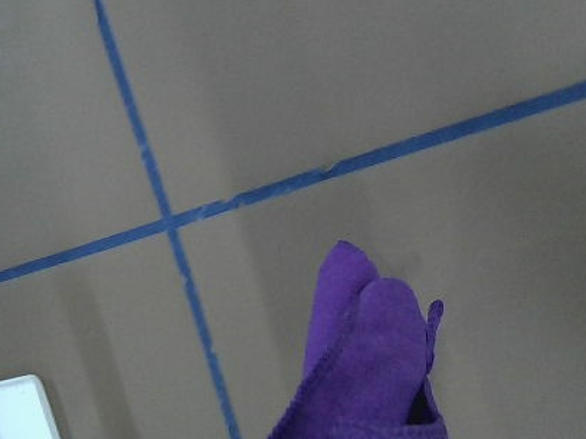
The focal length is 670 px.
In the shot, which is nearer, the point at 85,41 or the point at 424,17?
the point at 424,17

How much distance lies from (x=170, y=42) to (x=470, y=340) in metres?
0.295

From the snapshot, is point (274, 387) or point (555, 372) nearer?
point (555, 372)

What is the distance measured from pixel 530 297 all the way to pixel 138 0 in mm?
341

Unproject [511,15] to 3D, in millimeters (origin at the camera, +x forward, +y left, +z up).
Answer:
(409, -127, 119)

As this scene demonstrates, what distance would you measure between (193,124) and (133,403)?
235mm

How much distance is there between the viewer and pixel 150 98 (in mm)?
499

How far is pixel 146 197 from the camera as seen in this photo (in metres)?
0.510

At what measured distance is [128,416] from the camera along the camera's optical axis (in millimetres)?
540

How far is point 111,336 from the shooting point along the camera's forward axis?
1.761 ft

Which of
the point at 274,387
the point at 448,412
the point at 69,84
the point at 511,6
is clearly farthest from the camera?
the point at 69,84

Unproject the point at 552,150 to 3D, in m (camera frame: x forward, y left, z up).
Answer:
(0.409, -0.152, 0.040)

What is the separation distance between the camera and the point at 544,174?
412 millimetres

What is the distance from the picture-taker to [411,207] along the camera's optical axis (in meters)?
0.441

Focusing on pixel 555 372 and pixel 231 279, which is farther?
pixel 231 279

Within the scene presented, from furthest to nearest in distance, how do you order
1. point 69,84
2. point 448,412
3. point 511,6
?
point 69,84, point 448,412, point 511,6

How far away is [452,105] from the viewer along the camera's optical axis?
426 mm

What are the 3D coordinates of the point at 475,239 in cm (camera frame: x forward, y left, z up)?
(42.9, -11.4, -1.3)

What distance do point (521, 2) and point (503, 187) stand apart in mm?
108

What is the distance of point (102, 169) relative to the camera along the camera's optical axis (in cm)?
52.1

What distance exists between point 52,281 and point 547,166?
0.391 m

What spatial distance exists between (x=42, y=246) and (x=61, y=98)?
0.125 meters

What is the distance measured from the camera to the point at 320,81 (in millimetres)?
453
